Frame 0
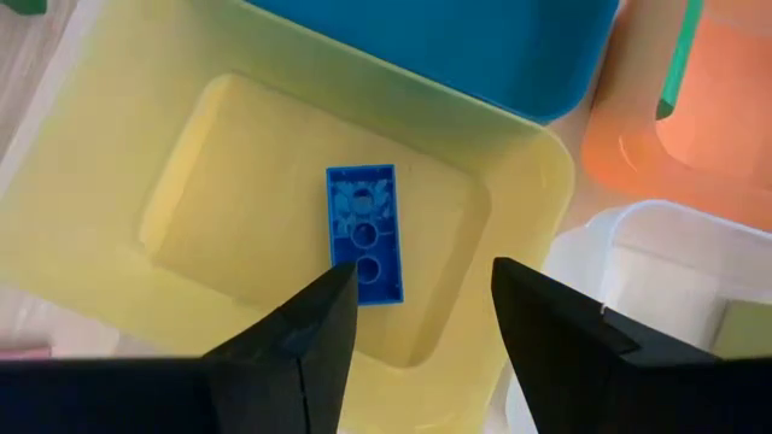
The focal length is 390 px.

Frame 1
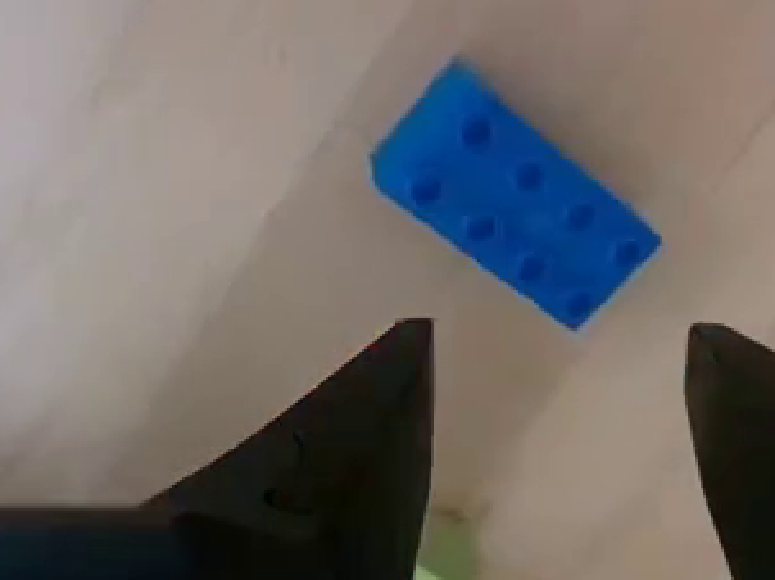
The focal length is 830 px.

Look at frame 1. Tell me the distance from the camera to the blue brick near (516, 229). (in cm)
~18.3 centimeters
